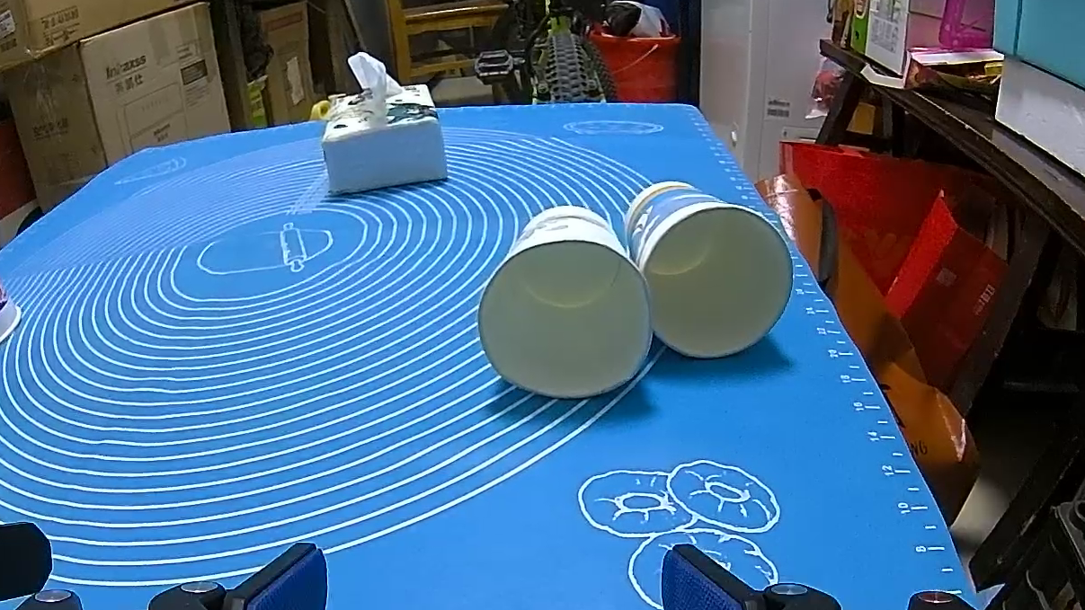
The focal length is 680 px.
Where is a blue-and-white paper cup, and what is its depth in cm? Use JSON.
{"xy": [563, 315], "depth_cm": 24.9}
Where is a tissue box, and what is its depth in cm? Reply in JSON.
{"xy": [388, 149], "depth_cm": 45.8}
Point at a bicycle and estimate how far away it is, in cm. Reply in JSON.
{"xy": [553, 67], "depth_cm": 80.2}
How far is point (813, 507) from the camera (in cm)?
21.4
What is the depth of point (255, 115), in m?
1.393
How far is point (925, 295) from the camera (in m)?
0.693
